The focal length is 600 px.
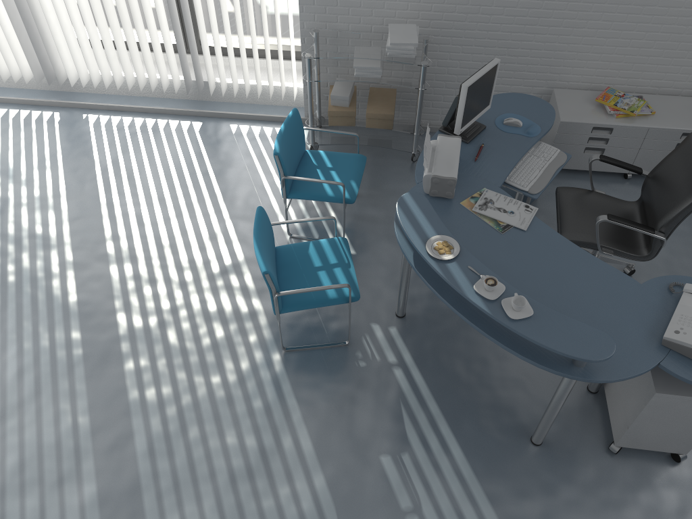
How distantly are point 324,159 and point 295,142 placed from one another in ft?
0.80

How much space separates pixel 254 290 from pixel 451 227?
137cm

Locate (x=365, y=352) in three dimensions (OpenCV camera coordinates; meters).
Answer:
(0.11, 0.54, 3.50)

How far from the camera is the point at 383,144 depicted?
463cm

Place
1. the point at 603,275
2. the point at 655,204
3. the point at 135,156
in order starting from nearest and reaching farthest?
the point at 603,275 < the point at 655,204 < the point at 135,156

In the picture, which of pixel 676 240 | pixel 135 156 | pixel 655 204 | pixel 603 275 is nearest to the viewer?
pixel 603 275

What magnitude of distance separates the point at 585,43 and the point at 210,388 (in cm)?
347

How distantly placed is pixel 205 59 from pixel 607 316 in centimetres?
359

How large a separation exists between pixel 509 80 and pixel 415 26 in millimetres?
891

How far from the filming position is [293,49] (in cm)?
471

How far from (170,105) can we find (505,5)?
2.84m

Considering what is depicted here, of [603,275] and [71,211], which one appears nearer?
[603,275]

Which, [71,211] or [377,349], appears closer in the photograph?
[377,349]

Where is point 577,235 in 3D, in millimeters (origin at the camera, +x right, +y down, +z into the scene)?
(1358, -141, 3515)

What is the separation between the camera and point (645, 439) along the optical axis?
296 centimetres

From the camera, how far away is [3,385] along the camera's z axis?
10.9 feet

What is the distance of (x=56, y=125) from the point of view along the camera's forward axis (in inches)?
196

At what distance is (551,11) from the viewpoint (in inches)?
163

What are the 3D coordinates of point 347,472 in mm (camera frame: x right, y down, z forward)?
(9, 1071, 3019)

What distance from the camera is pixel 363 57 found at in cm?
409

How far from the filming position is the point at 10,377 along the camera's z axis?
337 cm

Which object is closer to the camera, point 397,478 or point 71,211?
point 397,478

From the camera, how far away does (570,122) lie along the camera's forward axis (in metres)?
4.24
